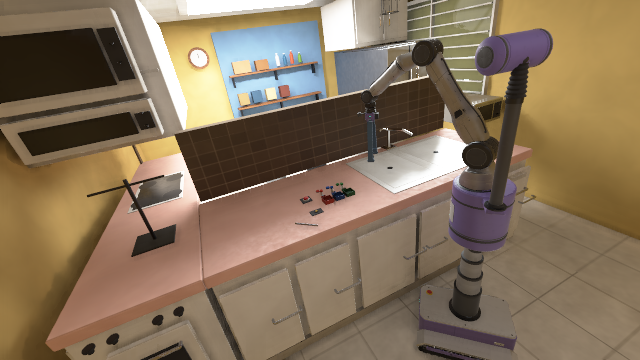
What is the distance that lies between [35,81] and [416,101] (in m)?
3.01

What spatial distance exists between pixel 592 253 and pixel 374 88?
101.05 inches

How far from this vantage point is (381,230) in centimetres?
183.9

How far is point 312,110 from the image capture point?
7.782 ft

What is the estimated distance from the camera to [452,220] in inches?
59.18

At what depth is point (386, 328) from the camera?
2034 millimetres

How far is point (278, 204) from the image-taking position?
2043mm

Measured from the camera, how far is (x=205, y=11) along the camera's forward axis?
3.44m

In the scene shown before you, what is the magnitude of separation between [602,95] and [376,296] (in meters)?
2.70

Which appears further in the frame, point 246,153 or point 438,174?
point 246,153

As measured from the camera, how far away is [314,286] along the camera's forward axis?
1765 mm

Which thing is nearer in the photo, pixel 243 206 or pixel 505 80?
pixel 243 206

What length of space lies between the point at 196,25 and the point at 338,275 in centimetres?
468.5

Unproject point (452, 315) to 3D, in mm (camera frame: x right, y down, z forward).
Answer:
(901, 921, 1806)

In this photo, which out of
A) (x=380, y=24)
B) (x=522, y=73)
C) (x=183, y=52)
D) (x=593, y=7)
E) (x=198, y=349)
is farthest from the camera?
(x=183, y=52)

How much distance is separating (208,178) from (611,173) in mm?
3674

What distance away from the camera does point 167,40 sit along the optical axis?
433.7 centimetres

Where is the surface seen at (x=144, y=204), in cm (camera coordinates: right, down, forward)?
(-155.1, 21.7, 234.7)

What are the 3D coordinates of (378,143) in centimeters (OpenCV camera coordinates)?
(61.8, -38.5, 280.4)

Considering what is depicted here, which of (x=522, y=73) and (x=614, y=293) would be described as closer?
(x=522, y=73)

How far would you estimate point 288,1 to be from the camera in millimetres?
3622

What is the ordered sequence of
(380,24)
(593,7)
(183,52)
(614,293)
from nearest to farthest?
(614,293) < (593,7) < (380,24) < (183,52)

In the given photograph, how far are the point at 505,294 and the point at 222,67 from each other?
5.04 meters
